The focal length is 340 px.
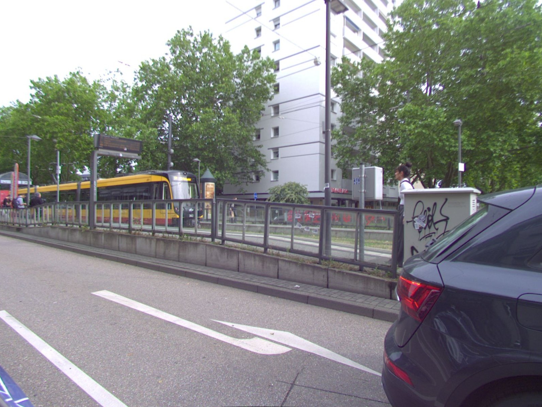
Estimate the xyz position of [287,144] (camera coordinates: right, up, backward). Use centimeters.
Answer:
(208, 716, -4240)

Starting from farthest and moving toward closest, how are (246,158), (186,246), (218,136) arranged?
(246,158) → (218,136) → (186,246)

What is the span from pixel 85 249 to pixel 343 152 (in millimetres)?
28084

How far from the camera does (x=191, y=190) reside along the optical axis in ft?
68.9

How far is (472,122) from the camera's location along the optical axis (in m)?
25.8

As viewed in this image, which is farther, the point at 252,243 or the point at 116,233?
the point at 116,233

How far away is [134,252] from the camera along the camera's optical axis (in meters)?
9.12

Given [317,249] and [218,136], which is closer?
[317,249]

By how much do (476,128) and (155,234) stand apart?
2627cm

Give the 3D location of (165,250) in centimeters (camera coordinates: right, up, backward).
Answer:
(-258, -112, -822)

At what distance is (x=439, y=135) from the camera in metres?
27.2

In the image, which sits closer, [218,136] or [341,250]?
[341,250]

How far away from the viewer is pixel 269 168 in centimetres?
4425

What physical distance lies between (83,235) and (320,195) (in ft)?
92.9

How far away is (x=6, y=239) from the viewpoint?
15106 millimetres

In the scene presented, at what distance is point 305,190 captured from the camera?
113ft

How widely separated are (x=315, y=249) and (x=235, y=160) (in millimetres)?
36498

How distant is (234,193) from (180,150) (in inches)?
443

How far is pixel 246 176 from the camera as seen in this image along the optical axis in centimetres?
4082

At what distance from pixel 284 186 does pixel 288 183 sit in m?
0.94

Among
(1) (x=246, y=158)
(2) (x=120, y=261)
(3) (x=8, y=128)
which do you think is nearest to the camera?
(2) (x=120, y=261)

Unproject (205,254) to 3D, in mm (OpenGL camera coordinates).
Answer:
(-1411, -1058, -7212)

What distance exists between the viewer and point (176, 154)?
39.0 metres
